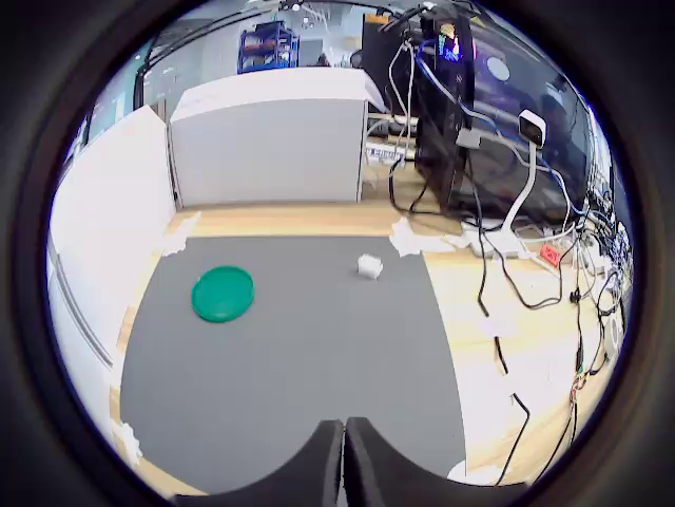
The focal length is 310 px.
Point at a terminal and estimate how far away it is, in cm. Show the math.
Location: (370, 266)
Opposite edges: (357, 262), (382, 271)
Apparent span = sqrt((382 - 357)**2 + (271 - 262)**2) = 27 px
Real span ~ 3.2 cm
Distance from the camera = focal length * real span / apparent span = 310 * 3.2 / 27 = 36.7 cm
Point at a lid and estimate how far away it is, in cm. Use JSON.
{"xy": [222, 293], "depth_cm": 33.5}
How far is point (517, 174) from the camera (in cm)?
42.3
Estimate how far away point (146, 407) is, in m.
0.20
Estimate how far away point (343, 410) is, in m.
0.24
